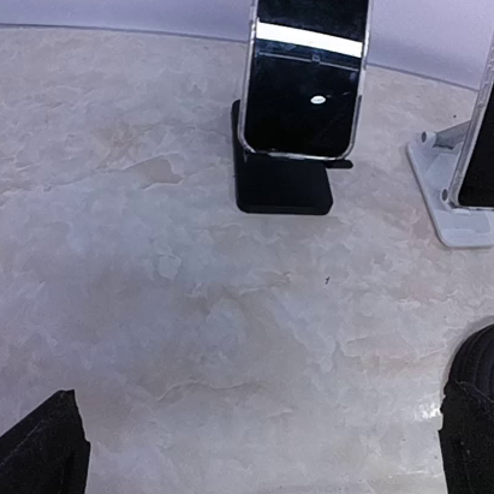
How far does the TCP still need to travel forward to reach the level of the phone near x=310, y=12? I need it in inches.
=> 8.0
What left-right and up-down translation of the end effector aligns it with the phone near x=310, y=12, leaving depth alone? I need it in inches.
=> right 1.3, up 3.5
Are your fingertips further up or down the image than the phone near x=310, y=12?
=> down
